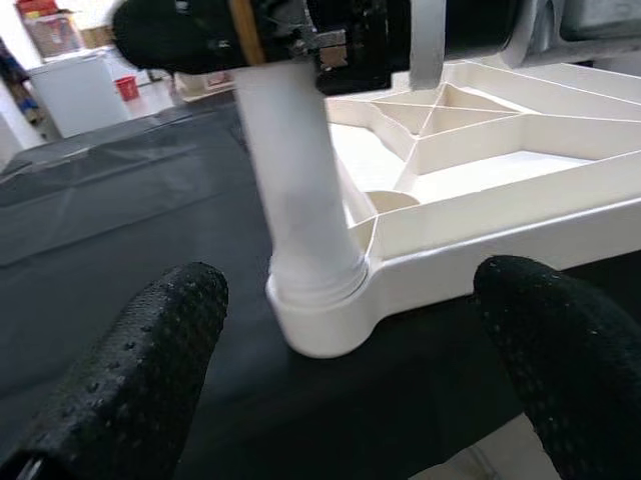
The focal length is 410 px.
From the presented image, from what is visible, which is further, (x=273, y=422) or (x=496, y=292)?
(x=273, y=422)

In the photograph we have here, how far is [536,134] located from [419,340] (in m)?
0.226

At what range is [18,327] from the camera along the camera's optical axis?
0.299 metres

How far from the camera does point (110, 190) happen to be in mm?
532

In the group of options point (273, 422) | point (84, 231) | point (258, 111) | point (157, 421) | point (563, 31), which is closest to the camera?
point (157, 421)

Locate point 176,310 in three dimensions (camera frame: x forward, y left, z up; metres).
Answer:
(0.075, 0.027, -0.013)

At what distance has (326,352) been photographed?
0.205 meters

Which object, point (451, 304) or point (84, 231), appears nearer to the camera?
point (451, 304)

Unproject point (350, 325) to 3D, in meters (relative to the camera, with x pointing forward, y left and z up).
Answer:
(0.201, -0.013, -0.042)

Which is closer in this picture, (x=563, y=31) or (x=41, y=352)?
(x=563, y=31)

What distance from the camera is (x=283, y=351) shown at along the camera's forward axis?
0.224 m

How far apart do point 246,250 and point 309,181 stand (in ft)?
0.564

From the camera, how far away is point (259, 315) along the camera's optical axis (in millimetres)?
251

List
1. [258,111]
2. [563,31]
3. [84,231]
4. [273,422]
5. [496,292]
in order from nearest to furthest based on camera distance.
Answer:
[496,292] < [563,31] < [258,111] < [273,422] < [84,231]

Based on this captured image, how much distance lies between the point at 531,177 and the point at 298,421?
0.165 meters

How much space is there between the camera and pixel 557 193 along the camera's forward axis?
20.3cm

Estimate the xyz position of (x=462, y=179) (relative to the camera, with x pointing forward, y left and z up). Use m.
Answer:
(0.332, -0.114, 0.049)

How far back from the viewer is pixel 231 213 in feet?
1.312

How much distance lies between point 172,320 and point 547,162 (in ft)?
1.096

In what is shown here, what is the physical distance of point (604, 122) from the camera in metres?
0.292

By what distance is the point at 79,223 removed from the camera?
0.454 metres

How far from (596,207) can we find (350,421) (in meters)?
0.162

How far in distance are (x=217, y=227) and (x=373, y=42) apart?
283 mm
